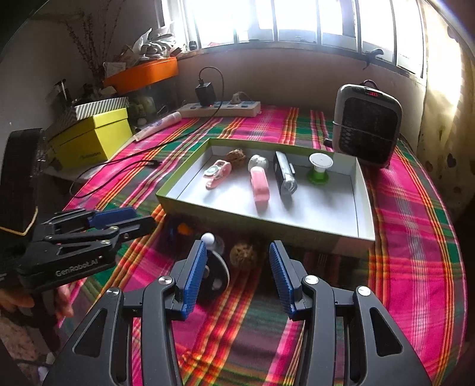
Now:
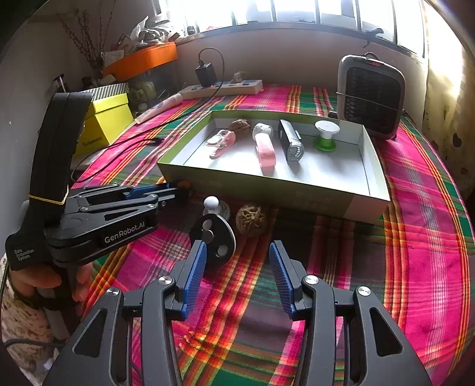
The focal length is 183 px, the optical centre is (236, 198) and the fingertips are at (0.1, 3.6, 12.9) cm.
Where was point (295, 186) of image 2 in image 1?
[286, 227]
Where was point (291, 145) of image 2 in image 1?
[285, 181]
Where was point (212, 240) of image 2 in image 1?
[208, 275]
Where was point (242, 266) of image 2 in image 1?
[234, 297]
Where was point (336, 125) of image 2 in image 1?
[330, 158]
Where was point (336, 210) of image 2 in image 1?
[324, 246]
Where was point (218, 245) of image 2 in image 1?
[213, 278]
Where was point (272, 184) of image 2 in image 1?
[264, 223]
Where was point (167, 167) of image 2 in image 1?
[163, 199]
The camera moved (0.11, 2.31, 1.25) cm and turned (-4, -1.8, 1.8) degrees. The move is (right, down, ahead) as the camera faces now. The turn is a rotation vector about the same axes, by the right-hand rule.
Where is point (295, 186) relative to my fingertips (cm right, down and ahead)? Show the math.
In image 1: (286, 227)
Lens distortion: small
Corrected for the turn = (286, 227) rotated by (4, 1.8, -1.8) degrees = (292, 213)
Shift in y = 213 - 186 = 27 px
Pixels from centre = 213 - 198 = 15 px
Depth = (focal length * move down - pixels from centre * move ahead) / shift = (183 * 2.31 - 15 * 1.25) / 27 = (422.73 - 18.75) / 27 = 403.98 / 27 = 15.0 cm
Right of the camera: about 5.0 cm
Down from the camera: about -1.1 cm
Offset = (right, down, depth) - fingertips = (5.0, -1.1, 15.0) - (0.1, 3.6, 12.9) = (4.9, -4.7, 2.1) cm
Between the fingers? no
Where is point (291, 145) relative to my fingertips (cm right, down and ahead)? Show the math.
In image 1: (285, 181)
Lens distortion: too large to triangulate
Estimated depth: about 19.5 cm
Right of the camera: about 6.3 cm
Down from the camera: about -6.1 cm
Offset = (right, down, depth) - fingertips = (6.3, -6.1, 19.5) - (0.1, 3.6, 12.9) = (6.2, -9.7, 6.6) cm
Between the fingers? no
